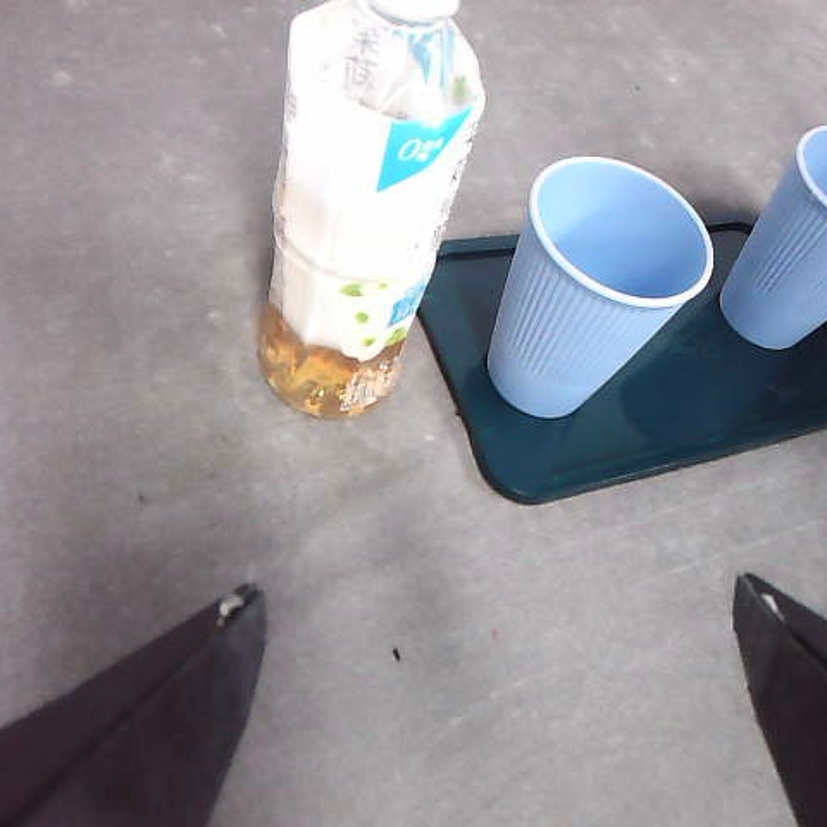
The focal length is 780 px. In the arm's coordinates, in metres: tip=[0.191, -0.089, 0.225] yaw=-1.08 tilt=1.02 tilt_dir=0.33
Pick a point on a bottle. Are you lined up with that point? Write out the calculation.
Bottle: pixel (383, 107)
Where the gripper would land if lowered straight down: below the picture
Error right in the picture ~ -0.031 m
Error up in the picture ~ 0.165 m
Picture right, in the arm's axes = (cos(yaw), sin(yaw)) = (cos(-1.08), sin(-1.08)) = (0.471, -0.882)
Picture up, in the arm's axes = (-sin(yaw), cos(yaw)) = (0.882, 0.471)
Move = error right * picture right + error up * picture up = -0.031 * (0.471, -0.882) + 0.165 * (0.882, 0.471) = (0.131, 0.105) m
Target = tip + move = (0.191, -0.089) + (0.131, 0.105) = (0.322, 0.016) m
Distance to move = sqrt(0.131**2 + 0.105**2) = 0.168 m
Lined up (within 0.02 m)? 0.168 >= 0.02, so no
